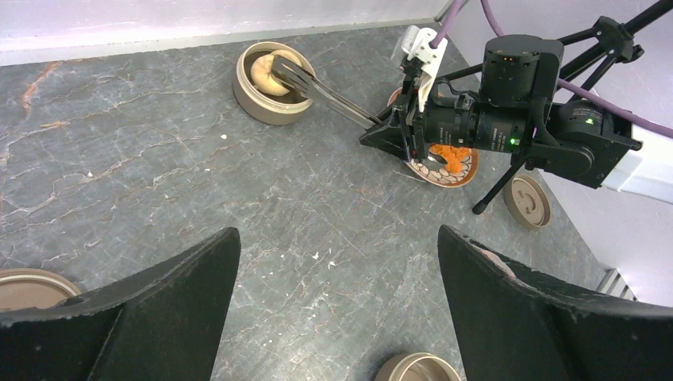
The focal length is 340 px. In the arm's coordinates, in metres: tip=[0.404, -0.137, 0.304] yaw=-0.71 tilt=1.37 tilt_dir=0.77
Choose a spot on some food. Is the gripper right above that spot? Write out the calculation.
Food: pixel (270, 86)
Spot straight below the gripper: (234, 315)
Offset right in the image ≈ 0.001 m
Offset up in the image ≈ 0.291 m
Image right, in the arm's axes = (cos(yaw), sin(yaw)) = (cos(-0.71), sin(-0.71)) = (0.758, -0.652)
Image up, in the arm's axes = (-sin(yaw), cos(yaw)) = (0.652, 0.758)
Move = offset right × image right + offset up × image up = 0.001 × (0.758, -0.652) + 0.291 × (0.652, 0.758) = (0.190, 0.220) m
New position = tip + move = (0.404, -0.137) + (0.190, 0.220) = (0.594, 0.083) m
Distance to move = √(0.190² + 0.220²) = 0.291 m
Lined up (within 0.02 m)? 0.291 ≥ 0.02, so no
